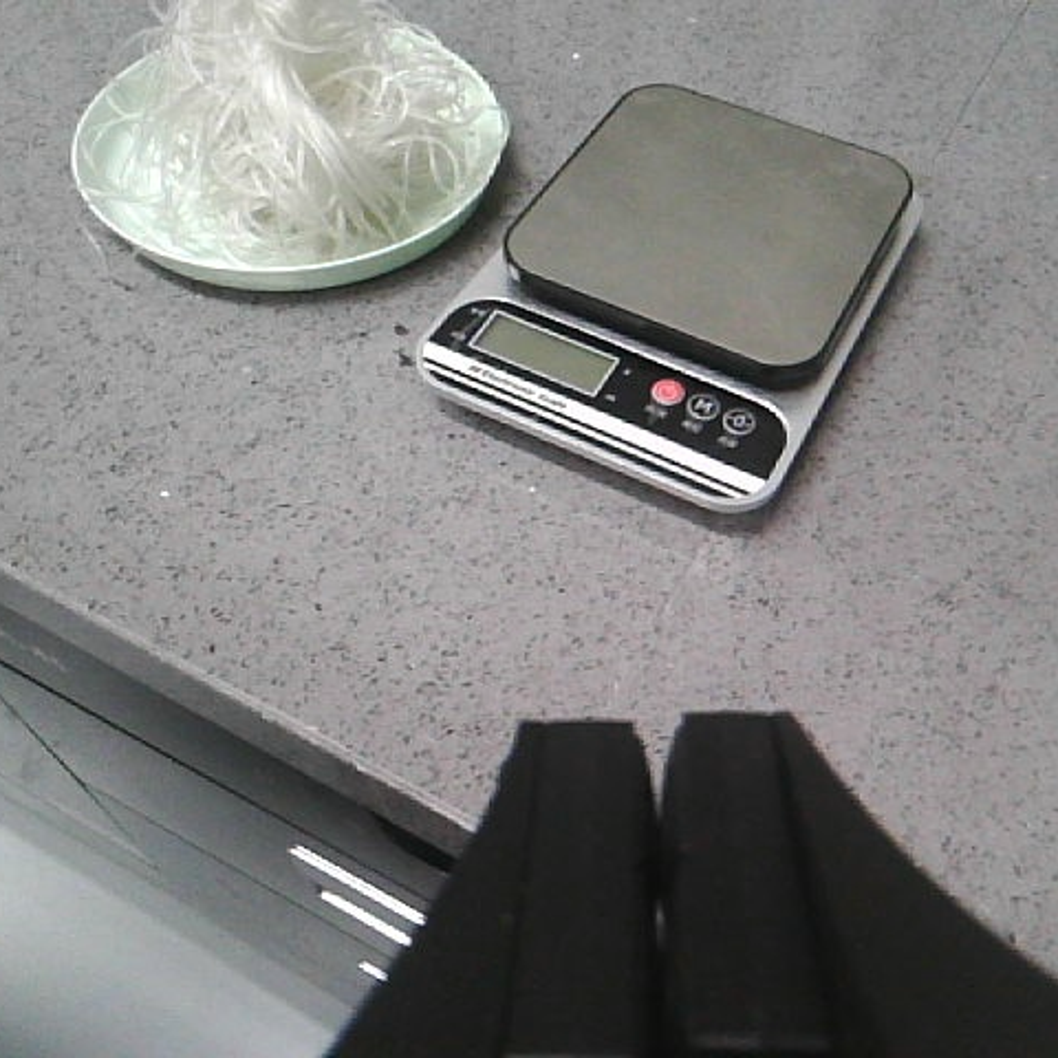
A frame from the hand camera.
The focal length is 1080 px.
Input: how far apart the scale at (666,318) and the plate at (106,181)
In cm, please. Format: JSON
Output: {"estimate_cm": 25.1}
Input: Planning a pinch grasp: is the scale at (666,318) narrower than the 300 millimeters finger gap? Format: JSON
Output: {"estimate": true}
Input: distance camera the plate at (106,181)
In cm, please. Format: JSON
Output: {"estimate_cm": 46.4}
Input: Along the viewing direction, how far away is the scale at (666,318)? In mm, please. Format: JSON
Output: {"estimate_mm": 406}
